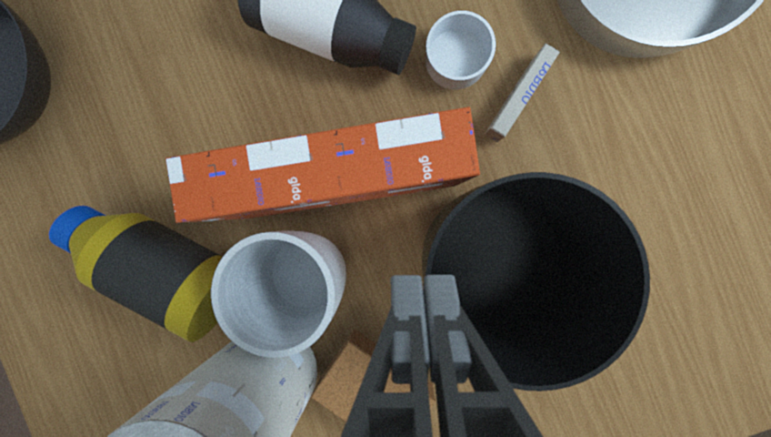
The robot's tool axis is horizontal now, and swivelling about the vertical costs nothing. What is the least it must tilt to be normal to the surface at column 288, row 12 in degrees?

56°

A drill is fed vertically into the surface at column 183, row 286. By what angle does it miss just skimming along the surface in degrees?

66°

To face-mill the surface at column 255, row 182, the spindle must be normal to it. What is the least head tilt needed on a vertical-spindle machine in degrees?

0°

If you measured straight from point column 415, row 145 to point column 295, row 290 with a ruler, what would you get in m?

0.143 meters

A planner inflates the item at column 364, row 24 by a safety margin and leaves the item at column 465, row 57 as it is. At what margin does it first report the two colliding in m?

0.008 meters

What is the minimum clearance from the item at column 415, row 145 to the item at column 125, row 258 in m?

0.025 meters

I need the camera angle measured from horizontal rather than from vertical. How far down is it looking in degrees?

87°

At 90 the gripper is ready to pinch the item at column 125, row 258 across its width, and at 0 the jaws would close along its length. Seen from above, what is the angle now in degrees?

28°

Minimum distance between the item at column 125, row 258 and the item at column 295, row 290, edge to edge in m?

0.008 meters

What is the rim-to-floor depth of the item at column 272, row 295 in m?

0.064 meters

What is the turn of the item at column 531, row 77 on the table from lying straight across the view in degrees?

58°

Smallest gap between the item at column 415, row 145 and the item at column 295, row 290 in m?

0.011 meters

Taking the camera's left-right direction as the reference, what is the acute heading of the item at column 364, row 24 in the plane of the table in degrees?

23°

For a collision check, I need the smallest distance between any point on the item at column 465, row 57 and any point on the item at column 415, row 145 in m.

0.034 meters

